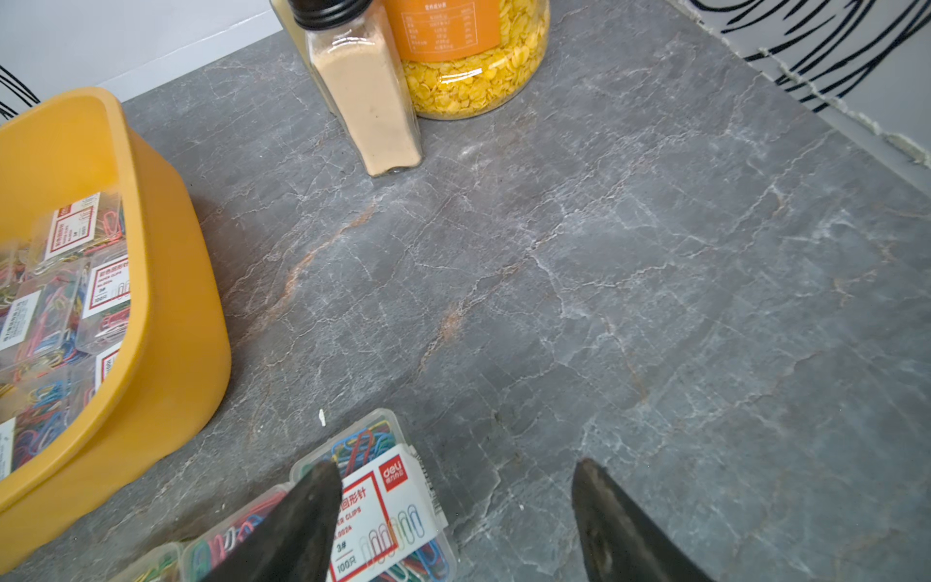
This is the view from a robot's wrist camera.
Which horizontal direction does the yellow storage box at x=72, y=152 take toward the jar at x=457, y=88 in this image, right or left?
right
If the gripper were moved 8 centimeters forward, would its fingertips pass beyond the yellow storage box at x=72, y=152?
nope
